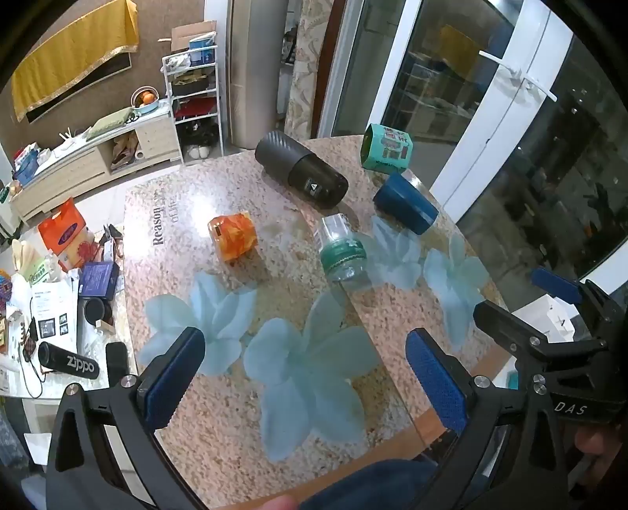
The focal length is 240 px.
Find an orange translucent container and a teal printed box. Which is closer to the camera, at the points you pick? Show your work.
Orange translucent container: at (233, 235), depth ≈ 30.9 cm
Teal printed box: at (386, 148), depth ≈ 44.3 cm
Comparison: 30.9 < 44.3
Closer to the camera: orange translucent container
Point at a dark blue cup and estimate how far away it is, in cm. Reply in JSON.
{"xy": [406, 204], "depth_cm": 40.2}
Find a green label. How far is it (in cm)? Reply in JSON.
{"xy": [341, 251], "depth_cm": 31.8}
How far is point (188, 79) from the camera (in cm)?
102.5
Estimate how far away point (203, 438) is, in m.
0.226
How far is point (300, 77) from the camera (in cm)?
116.9
